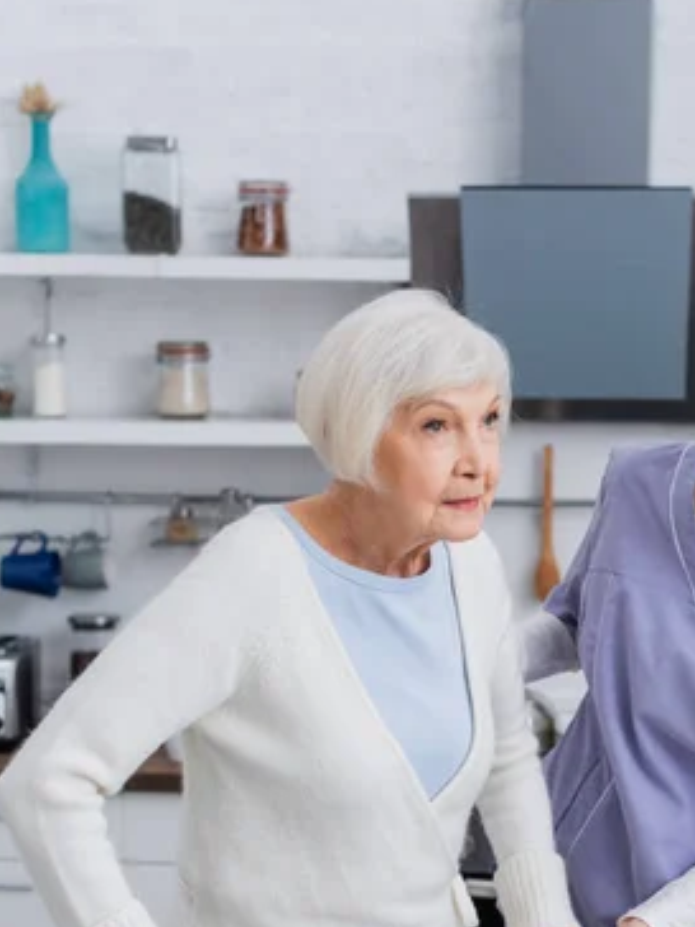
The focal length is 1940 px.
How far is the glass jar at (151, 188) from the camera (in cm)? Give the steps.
Endpoints: (150, 135), (150, 255)
Actual span ≈ 22.4 cm
Span in the image = 255 - 135 = 120 px
Distance = focal length × actual span / span in the image = 1940 × 22.4 / 120 = 362.1 cm
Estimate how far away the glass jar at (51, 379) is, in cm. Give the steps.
Endpoints: (47, 332), (49, 418)
Actual span ≈ 16.2 cm
Span in the image = √((49 - 47)² + (418 - 332)²) = 86 px
Distance = focal length × actual span / span in the image = 1940 × 16.2 / 86 = 365.4 cm
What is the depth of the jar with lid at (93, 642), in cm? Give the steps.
Endpoints: (73, 613), (73, 680)
Actual span ≈ 13.0 cm
Span in the image = 680 - 613 = 67 px
Distance = focal length × actual span / span in the image = 1940 × 13.0 / 67 = 376.4 cm
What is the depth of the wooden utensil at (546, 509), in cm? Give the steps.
Endpoints: (546, 445), (546, 598)
Actual span ≈ 29.5 cm
Span in the image = 598 - 445 = 153 px
Distance = focal length × actual span / span in the image = 1940 × 29.5 / 153 = 374.1 cm
